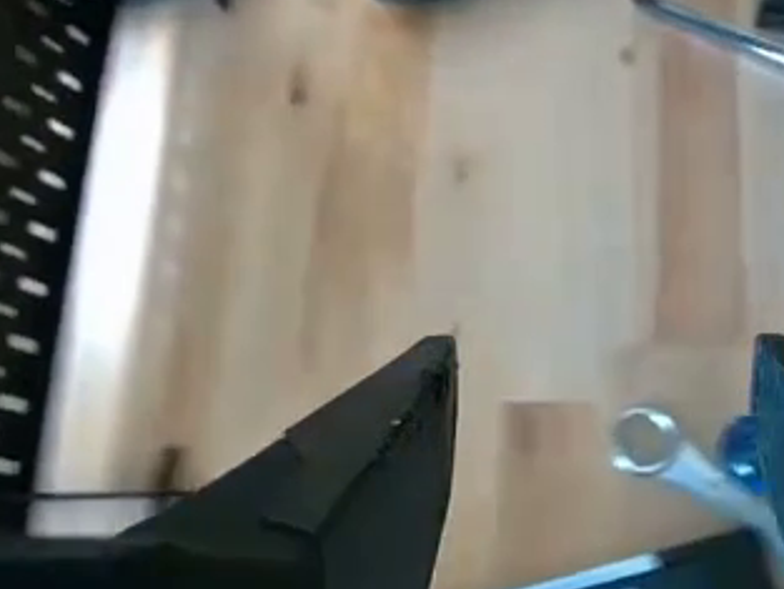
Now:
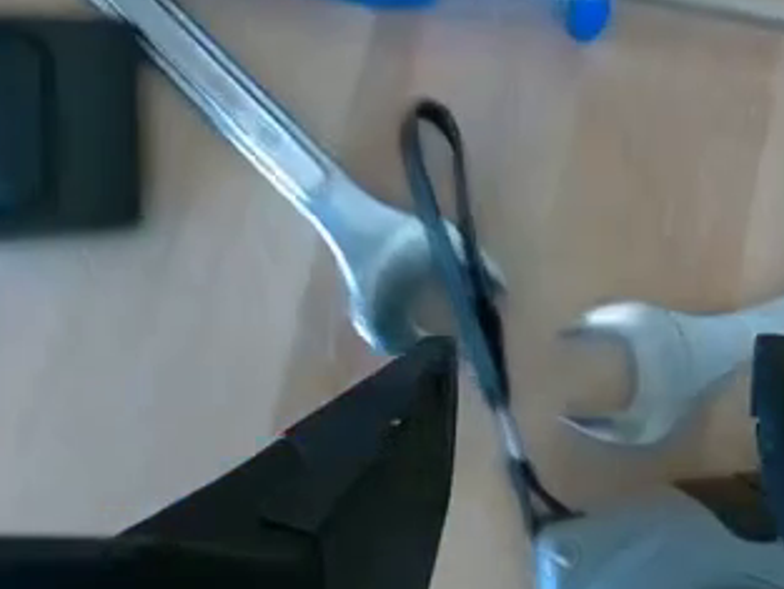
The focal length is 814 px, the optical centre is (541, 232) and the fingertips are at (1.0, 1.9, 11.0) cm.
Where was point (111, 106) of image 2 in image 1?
out of view
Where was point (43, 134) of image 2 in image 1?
out of view
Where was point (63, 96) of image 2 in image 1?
out of view
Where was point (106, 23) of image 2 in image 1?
[740, 532]
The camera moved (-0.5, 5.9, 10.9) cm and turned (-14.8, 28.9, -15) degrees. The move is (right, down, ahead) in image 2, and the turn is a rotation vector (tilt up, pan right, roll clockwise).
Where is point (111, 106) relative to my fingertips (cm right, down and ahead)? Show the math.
Same point in image 1: out of view, so can't triangulate
Estimated depth: about 14.3 cm
Right of the camera = (x - centre x) * depth / focal length = (111 - 541) * 14.3 / 814 = -7.6 cm
Down from the camera = (y - centre y) * depth / focal length = (106 - 232) * 14.3 / 814 = -2.2 cm
From the fingertips = (right, down, depth) - fingertips = (-7.6, -2.2, 14.3) - (1.0, 1.9, 11.0) = (-8.6, -4.1, 3.3) cm
Is that point where the fingertips would close? no
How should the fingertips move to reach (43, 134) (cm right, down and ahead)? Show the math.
Same point in image 1: out of view, so can't triangulate
Estimated depth: about 13.8 cm
Right of the camera = (x - centre x) * depth / focal length = (43 - 541) * 13.8 / 814 = -8.4 cm
Down from the camera = (y - centre y) * depth / focal length = (134 - 232) * 13.8 / 814 = -1.7 cm
From the fingertips = (right, down, depth) - fingertips = (-8.4, -1.7, 13.8) - (1.0, 1.9, 11.0) = (-9.4, -3.6, 2.8) cm
Is that point where the fingertips would close? no
